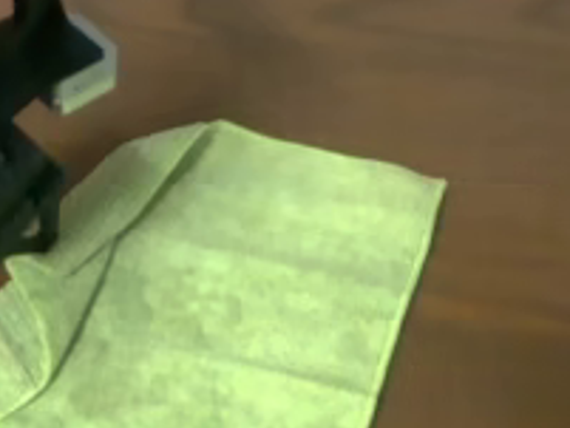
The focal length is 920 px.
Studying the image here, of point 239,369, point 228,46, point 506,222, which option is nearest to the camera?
point 239,369

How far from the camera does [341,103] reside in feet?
2.037

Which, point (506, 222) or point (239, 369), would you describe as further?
point (506, 222)

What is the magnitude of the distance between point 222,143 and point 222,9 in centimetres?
13.3

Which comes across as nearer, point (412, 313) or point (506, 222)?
point (412, 313)

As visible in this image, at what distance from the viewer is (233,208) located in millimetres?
568

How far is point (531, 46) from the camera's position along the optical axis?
64.2 centimetres

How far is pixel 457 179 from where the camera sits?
576 millimetres

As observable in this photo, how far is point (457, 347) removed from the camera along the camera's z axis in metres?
0.505

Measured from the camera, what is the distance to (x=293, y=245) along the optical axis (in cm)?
54.8

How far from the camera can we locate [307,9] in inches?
26.74

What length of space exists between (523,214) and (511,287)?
0.170 ft

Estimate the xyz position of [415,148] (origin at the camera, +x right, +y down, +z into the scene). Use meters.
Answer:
(0.078, -0.039, 0.592)

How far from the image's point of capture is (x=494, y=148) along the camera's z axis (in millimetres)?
589

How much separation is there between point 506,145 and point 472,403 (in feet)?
0.585

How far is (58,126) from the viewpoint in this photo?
62.3 centimetres

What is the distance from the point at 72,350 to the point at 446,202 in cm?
23.6

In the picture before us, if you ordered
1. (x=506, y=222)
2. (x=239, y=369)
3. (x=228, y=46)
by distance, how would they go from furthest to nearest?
(x=228, y=46) → (x=506, y=222) → (x=239, y=369)

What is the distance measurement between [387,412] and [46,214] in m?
0.204

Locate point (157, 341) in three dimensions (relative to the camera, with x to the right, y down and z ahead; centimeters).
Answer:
(-7.2, 7.2, 51.0)

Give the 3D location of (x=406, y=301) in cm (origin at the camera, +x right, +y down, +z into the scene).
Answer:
(6.5, 4.9, 52.0)

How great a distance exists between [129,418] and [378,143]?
237 mm
